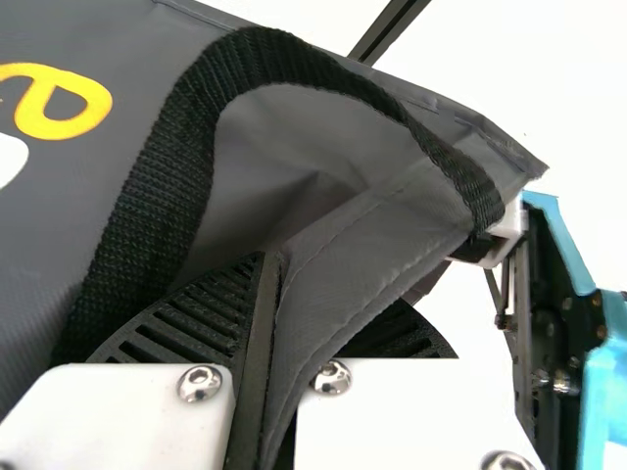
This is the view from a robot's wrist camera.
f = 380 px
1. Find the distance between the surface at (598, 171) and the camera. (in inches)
Roughly 25.6 in from the viewpoint.
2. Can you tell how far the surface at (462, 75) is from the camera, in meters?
I'd estimate 0.504 m.
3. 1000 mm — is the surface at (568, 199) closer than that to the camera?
yes
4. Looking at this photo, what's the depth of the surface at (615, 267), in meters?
Estimated at 0.630 m.
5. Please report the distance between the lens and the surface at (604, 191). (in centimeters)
Looks like 64.0 cm.
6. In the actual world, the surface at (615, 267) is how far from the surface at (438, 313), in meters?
Straight line: 0.410 m.
